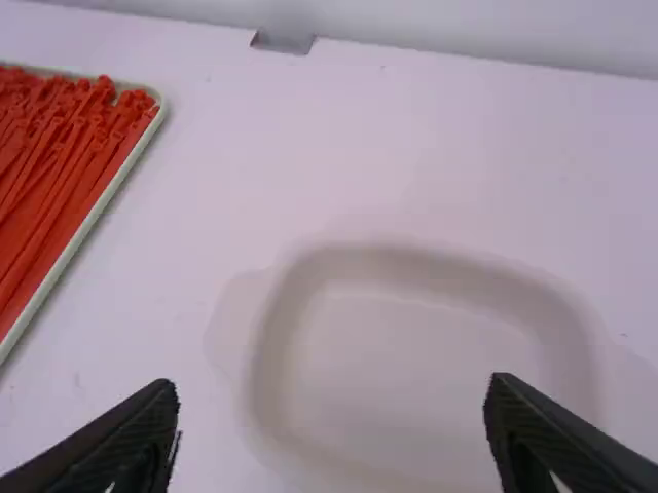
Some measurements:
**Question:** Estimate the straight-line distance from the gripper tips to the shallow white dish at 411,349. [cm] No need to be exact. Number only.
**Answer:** 17

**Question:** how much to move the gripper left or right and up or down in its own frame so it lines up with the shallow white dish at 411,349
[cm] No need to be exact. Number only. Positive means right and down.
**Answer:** [5, 9]

